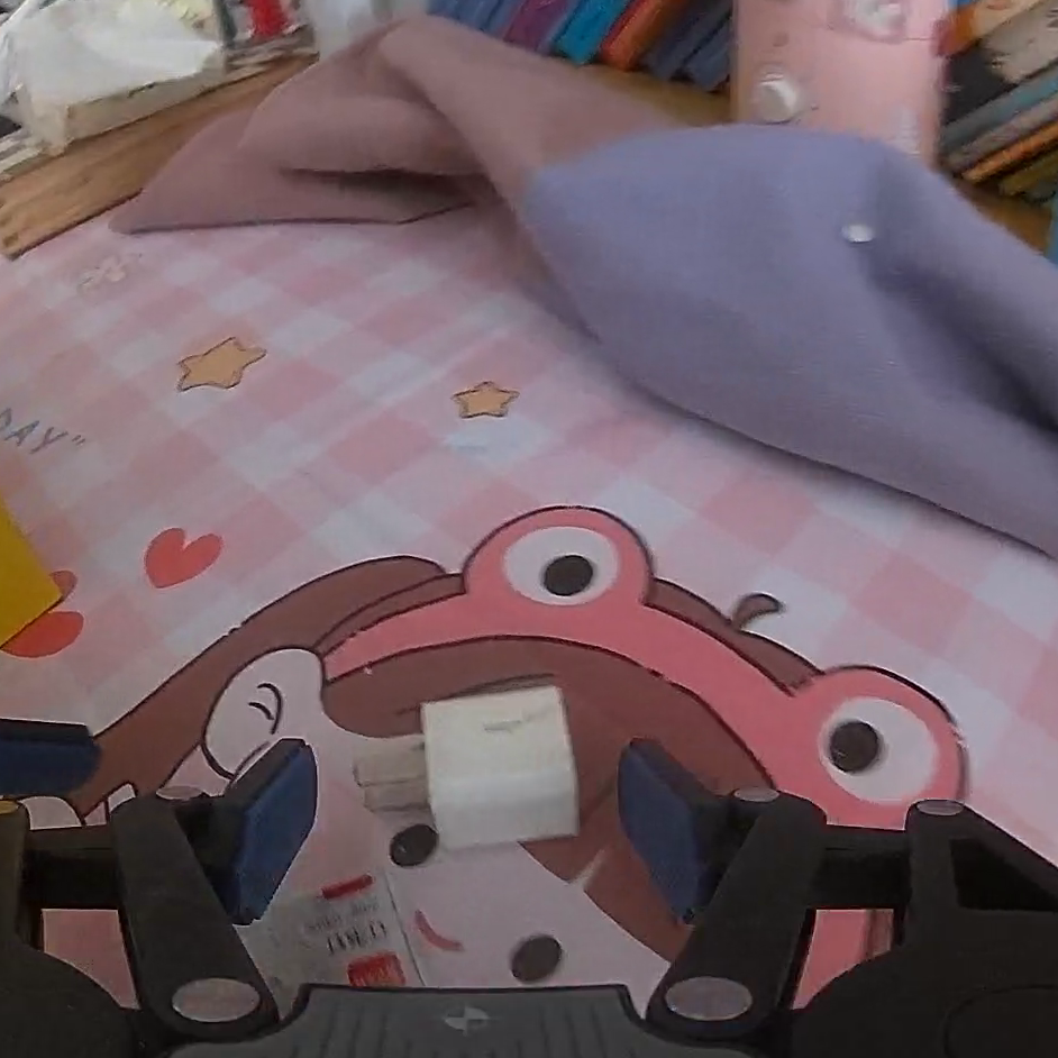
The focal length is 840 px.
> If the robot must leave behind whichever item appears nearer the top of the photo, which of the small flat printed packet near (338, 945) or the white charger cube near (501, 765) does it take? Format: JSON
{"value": "the small flat printed packet"}
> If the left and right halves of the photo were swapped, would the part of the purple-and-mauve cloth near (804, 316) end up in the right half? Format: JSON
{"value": "no"}
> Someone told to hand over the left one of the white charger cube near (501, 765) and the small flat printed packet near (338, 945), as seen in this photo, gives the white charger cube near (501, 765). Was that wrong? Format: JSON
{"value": "yes"}
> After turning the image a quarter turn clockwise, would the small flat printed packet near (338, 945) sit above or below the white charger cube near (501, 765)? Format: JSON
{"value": "above"}
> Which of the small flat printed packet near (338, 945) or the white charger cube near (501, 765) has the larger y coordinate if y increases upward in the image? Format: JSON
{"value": "the white charger cube"}
